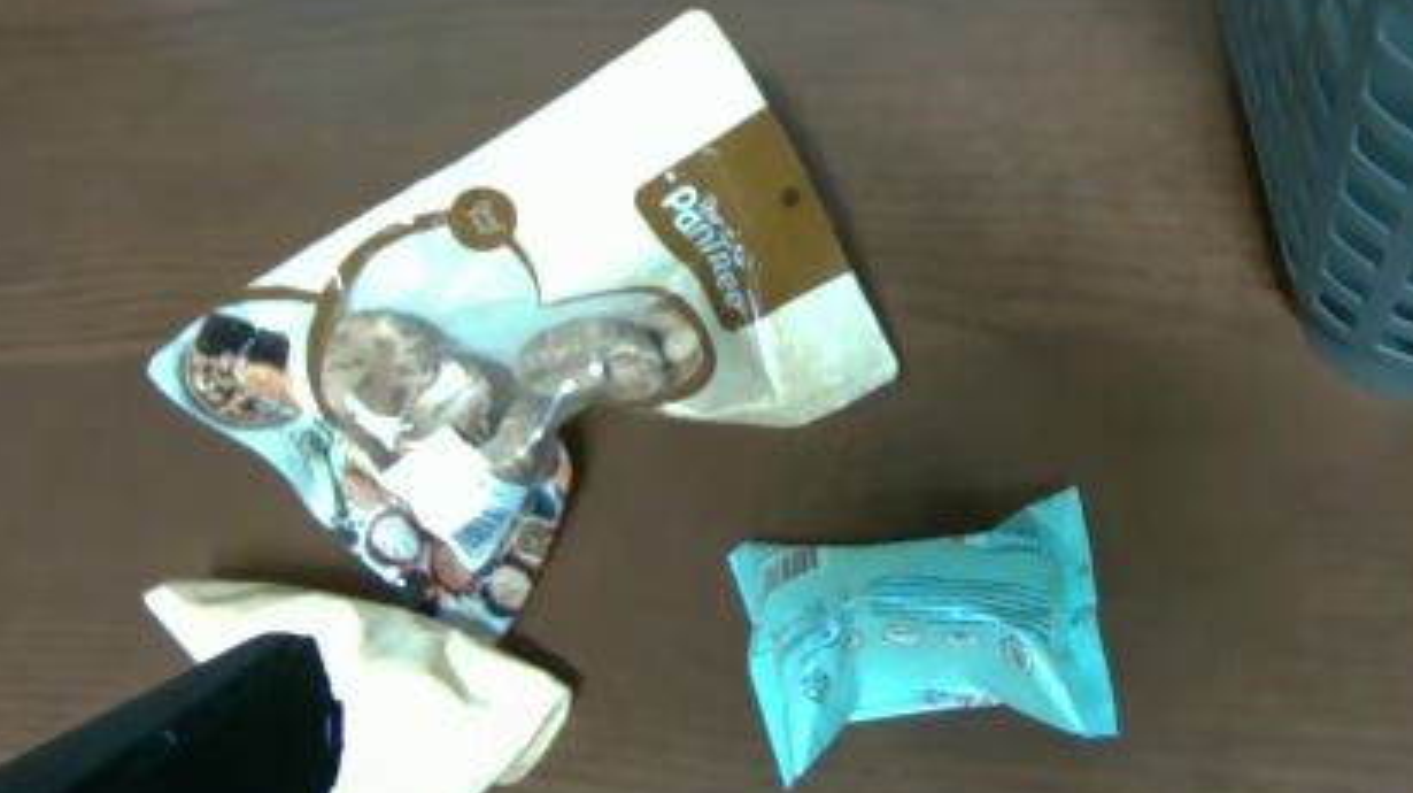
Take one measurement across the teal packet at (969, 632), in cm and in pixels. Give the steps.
Real size ≈ 11.1 cm
Endpoints: (752, 668), (1092, 612)
Size in pixels = √((1092 - 752)² + (668 - 612)²) = 345 px
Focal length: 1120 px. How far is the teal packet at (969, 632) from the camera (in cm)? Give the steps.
Distance = focal length × real size / size in pixels = 1120 × 11.1 / 345 = 36.0 cm
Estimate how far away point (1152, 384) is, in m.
0.427
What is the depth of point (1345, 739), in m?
0.355
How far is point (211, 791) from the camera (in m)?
0.082
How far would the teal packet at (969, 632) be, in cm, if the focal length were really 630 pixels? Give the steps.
Distance = focal length × real size / size in pixels = 630 × 11.1 / 345 = 20.3 cm
